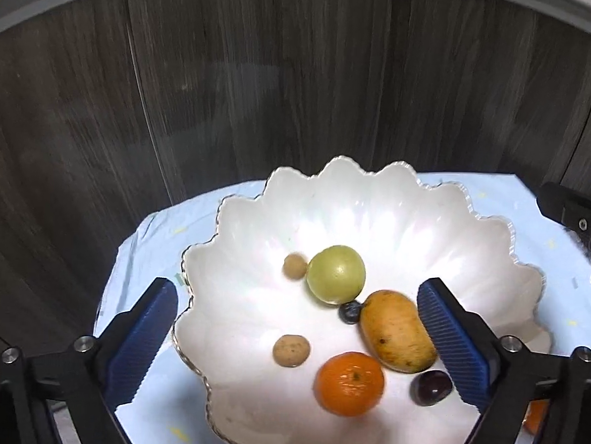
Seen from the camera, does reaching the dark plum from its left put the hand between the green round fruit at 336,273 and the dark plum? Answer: Yes
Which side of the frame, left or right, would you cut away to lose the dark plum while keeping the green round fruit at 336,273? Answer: Right
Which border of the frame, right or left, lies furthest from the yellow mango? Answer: Left
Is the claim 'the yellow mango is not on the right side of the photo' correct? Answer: No
